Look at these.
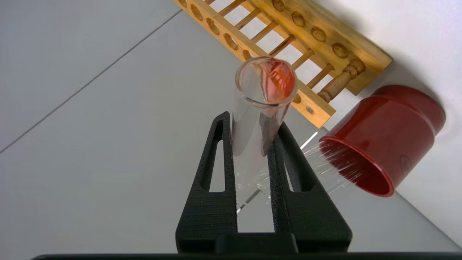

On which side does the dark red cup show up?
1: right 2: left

1

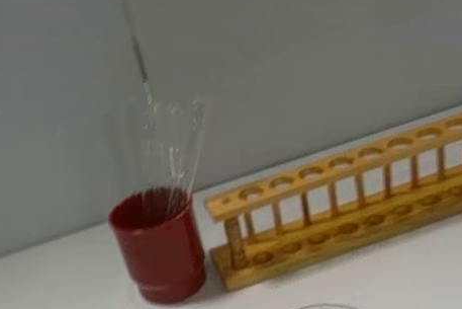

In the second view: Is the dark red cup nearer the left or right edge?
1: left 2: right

1

